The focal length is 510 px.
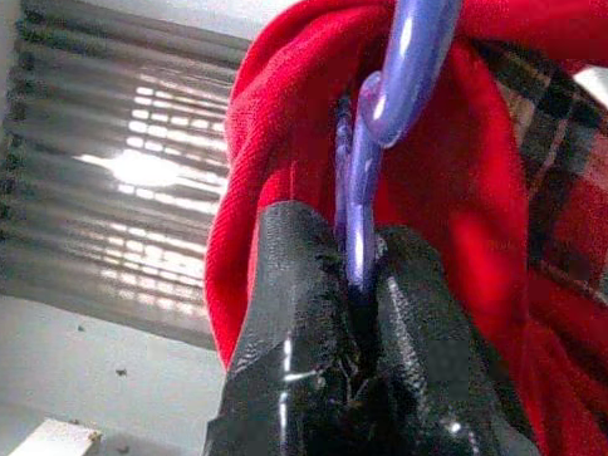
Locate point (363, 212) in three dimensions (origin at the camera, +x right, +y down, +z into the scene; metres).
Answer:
(0.010, -0.003, 0.081)

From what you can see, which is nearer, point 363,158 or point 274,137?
point 363,158

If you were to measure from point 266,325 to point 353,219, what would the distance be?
2.5cm

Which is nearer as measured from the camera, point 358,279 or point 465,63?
point 358,279

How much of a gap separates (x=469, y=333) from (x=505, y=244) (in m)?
0.07

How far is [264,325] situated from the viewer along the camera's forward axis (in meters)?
0.07

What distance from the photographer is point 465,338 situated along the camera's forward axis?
0.211 feet

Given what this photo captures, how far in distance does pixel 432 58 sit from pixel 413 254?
0.106 feet

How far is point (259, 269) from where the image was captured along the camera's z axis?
75 mm

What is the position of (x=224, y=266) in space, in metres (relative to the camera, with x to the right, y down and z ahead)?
(-0.019, 0.009, 0.120)

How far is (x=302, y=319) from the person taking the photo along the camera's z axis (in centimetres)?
6.3

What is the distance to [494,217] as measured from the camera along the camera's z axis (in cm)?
12.8

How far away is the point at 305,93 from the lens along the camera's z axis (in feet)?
0.37

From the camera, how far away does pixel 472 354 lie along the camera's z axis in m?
0.06

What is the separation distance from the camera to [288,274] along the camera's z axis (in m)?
0.07

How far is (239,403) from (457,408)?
2.4cm

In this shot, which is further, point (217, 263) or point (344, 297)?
point (217, 263)
